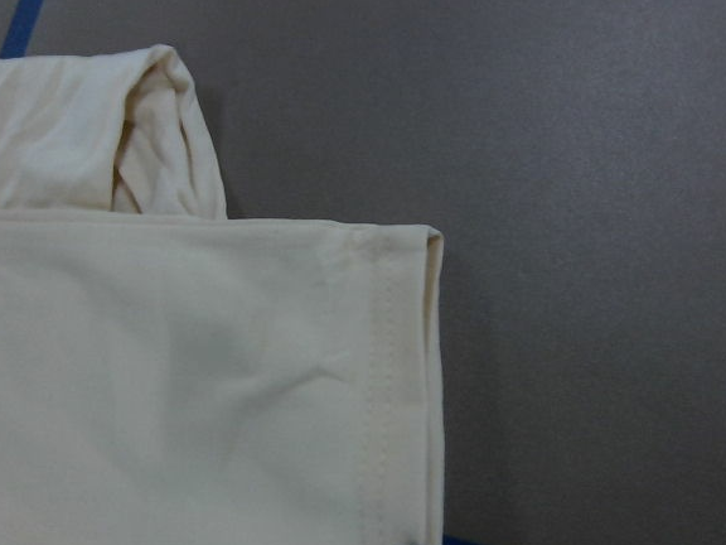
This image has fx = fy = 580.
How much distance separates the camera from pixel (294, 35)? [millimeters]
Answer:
Approximately 215 millimeters.
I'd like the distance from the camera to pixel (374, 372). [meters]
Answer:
That's 0.178 meters.
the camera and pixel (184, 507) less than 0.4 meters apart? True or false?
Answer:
true
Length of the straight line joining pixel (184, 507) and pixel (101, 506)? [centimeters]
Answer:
Roughly 2.6 centimeters in a straight line.
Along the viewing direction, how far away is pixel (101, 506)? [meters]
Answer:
The depth is 0.180 meters.
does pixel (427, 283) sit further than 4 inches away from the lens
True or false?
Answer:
true
